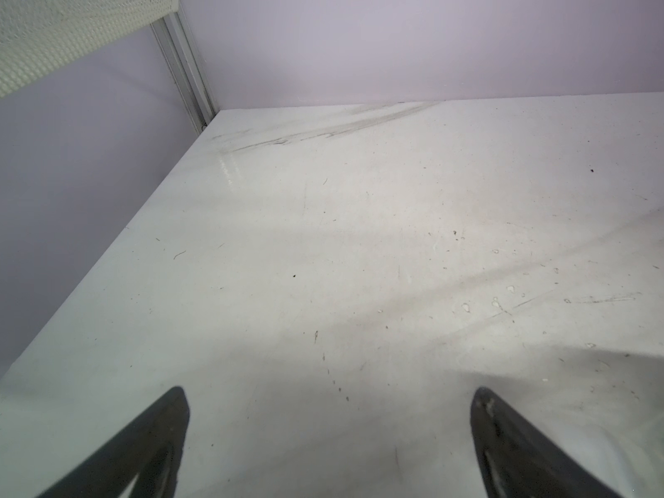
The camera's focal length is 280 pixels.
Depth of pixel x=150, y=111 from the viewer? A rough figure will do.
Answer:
Pixel x=150, y=111 sits about 0.35 metres away.
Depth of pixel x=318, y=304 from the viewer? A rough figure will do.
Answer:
Pixel x=318, y=304 sits about 0.19 metres away.
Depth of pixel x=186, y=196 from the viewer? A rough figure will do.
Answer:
Pixel x=186, y=196 sits about 0.29 metres away.
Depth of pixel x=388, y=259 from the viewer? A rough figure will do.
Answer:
Pixel x=388, y=259 sits about 0.21 metres away.
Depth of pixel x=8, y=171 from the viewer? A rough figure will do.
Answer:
Pixel x=8, y=171 sits about 0.21 metres away.
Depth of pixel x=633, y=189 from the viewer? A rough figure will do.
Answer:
Pixel x=633, y=189 sits about 0.23 metres away.
